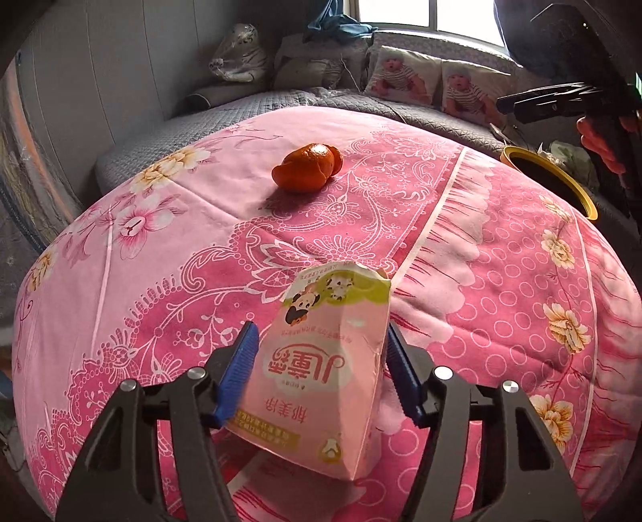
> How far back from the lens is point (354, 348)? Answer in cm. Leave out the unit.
9.1
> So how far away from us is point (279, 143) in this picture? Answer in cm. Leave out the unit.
30.5
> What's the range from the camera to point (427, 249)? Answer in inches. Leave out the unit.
6.7
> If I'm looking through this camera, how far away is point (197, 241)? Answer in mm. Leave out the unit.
185
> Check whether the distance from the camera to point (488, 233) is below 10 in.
Yes
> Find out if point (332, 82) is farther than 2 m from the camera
No
